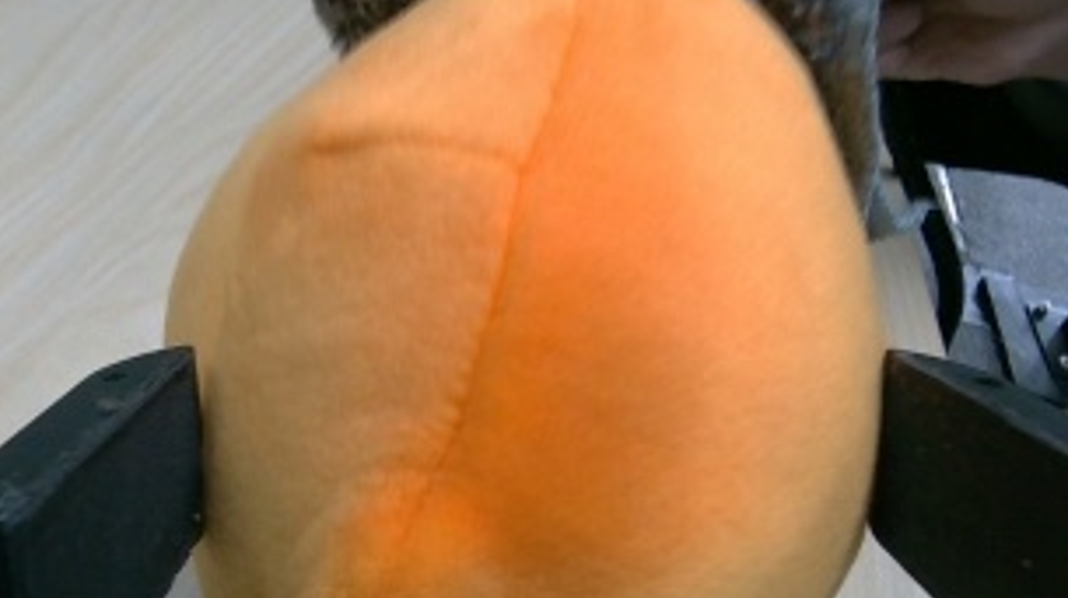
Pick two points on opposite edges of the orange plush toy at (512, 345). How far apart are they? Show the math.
Physical size ≈ 7.6 cm
Edge pixels: (202, 388), (868, 297)
Size in pixels = √((868 - 202)² + (388 - 297)²) = 672 px
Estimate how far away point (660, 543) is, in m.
0.068
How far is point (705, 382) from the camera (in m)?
0.069
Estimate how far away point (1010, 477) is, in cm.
7.3
